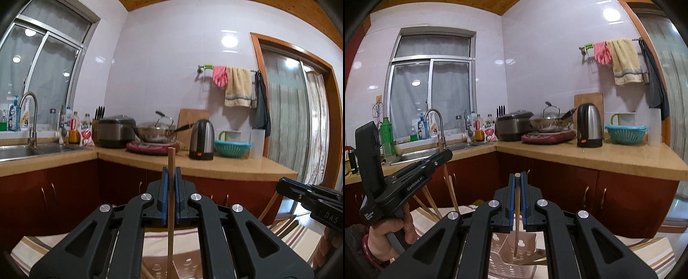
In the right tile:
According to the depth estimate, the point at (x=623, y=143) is 22.5 inches from the camera.
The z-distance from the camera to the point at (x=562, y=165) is 21.8 inches.
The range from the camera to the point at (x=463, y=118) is 53.9 inches.
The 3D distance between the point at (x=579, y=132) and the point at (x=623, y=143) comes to 11.6 inches.
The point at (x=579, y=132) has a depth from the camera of 24.3 inches.
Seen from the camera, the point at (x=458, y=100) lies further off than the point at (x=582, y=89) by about 21.5 inches.
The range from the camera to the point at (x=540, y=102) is 50.6 inches.
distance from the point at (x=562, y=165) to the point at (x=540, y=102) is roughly 35.4 inches
